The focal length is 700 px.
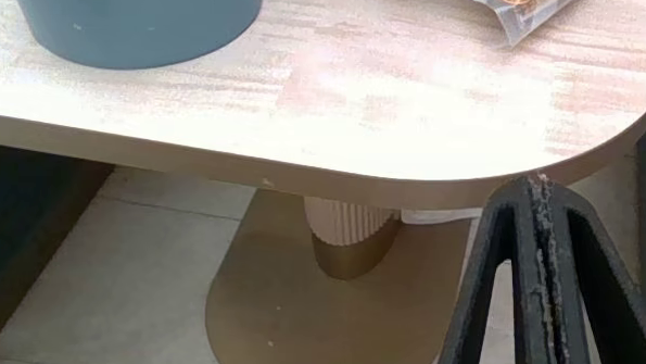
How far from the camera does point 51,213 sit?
1173 mm

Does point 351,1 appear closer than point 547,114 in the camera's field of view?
No

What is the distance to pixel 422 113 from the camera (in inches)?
14.13

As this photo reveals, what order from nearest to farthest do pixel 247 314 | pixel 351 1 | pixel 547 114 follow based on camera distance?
pixel 547 114 → pixel 351 1 → pixel 247 314

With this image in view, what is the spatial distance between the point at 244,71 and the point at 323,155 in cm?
7.3

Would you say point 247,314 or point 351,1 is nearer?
point 351,1

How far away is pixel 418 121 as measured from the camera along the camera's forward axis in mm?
356

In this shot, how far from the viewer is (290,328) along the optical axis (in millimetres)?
1074

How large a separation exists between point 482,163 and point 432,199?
1.19 inches

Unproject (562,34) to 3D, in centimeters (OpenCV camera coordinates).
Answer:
(13.8, -8.6, 39.2)

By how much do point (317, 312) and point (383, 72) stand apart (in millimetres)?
757

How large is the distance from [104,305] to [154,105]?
0.847 meters

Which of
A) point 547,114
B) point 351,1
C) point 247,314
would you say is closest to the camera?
point 547,114

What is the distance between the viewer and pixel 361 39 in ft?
1.308

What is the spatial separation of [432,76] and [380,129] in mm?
49

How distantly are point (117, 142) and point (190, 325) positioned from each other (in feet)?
2.594

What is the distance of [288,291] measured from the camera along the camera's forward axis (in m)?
1.122

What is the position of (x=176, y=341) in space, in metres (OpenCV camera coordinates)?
(-0.212, 0.239, 1.088)

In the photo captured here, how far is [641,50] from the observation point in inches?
14.78

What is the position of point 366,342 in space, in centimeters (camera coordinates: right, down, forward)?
(6.6, 24.1, 104.1)

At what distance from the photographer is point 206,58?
39.3 centimetres

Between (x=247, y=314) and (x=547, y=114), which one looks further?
(x=247, y=314)

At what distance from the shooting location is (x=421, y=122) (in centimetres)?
35.4
